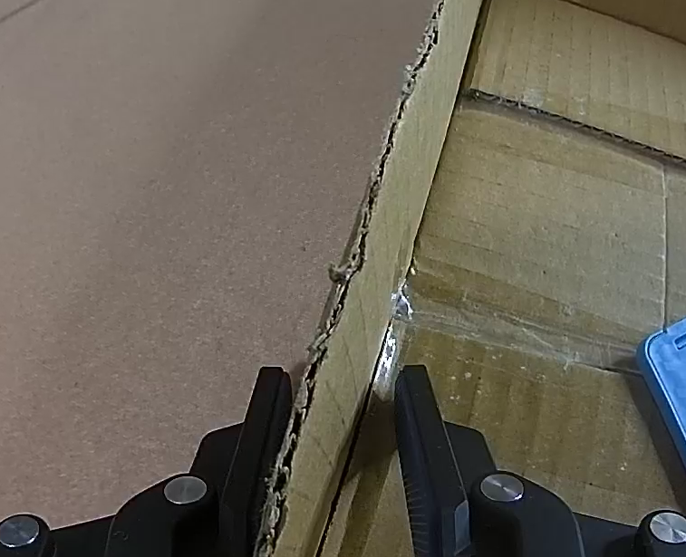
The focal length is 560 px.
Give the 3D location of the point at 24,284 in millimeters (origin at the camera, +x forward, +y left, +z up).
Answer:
(148, 95, -3)

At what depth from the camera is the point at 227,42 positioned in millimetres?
195

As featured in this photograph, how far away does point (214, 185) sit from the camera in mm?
165

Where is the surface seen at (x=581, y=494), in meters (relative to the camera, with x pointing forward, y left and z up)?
(0.120, -0.058, -0.054)

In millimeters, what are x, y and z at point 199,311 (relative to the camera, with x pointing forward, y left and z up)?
(146, 39, -9)

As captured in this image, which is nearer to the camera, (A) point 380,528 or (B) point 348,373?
(B) point 348,373

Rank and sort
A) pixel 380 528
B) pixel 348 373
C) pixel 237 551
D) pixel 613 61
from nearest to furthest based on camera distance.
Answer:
pixel 237 551 → pixel 348 373 → pixel 380 528 → pixel 613 61

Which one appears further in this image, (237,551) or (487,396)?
(487,396)

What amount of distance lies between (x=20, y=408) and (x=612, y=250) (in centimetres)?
17.5

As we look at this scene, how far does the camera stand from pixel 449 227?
0.155 m

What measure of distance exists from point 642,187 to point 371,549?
0.138m

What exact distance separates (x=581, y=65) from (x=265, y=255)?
0.138 metres

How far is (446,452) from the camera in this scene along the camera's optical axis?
0.091 m

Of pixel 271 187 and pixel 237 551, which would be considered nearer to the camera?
pixel 237 551

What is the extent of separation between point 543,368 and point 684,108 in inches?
5.03

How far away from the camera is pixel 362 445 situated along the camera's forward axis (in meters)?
0.126

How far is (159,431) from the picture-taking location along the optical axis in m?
0.131

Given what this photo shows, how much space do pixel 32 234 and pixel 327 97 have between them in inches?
4.26

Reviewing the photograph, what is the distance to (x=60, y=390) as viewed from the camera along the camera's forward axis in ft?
0.441

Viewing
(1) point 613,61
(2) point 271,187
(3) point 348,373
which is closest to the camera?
(3) point 348,373

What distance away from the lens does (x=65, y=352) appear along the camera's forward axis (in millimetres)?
139

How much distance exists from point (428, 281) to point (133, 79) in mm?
131

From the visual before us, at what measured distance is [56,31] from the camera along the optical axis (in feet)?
0.658
